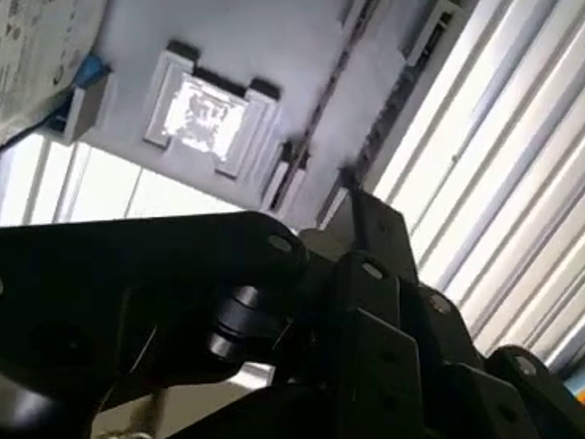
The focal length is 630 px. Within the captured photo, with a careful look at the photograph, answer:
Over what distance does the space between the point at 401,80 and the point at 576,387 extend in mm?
235

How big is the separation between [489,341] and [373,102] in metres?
0.19

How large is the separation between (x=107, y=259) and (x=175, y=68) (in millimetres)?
264

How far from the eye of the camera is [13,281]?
7.9 centimetres

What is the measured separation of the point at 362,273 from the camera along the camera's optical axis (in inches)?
4.38

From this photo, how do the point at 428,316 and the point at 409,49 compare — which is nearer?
the point at 428,316

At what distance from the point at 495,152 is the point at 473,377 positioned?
11.45 inches

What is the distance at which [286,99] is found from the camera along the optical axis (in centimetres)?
34.7

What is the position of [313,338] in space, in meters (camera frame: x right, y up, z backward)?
(0.004, -0.020, -0.105)

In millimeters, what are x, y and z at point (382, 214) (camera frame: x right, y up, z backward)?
(21, 1, -147)

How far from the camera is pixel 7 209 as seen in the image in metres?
0.40

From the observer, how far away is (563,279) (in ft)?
1.30

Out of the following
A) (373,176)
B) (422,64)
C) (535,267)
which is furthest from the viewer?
(535,267)

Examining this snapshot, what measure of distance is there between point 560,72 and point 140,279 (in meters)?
0.31

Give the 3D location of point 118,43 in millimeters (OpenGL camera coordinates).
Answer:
(-91, 92, -341)

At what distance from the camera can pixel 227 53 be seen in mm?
338

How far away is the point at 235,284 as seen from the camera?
0.331 ft

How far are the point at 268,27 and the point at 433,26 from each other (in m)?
0.09

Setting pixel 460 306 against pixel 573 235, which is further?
pixel 460 306

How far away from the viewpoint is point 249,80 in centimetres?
34.4

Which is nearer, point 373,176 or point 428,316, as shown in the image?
point 428,316

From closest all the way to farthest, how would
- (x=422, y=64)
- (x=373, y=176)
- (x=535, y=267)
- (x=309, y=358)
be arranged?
(x=309, y=358) < (x=422, y=64) < (x=373, y=176) < (x=535, y=267)

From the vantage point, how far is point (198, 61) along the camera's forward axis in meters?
0.34
